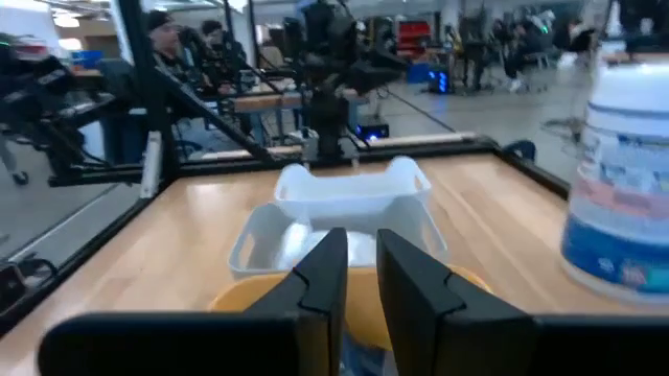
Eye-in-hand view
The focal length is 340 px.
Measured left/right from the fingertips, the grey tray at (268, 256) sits 8.4 centimeters left.
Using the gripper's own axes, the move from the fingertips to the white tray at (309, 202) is 3.9 centimeters left, 10.4 centimeters down and 27.8 centimeters forward.
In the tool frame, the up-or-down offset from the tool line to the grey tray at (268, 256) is 15.2 centimeters down.
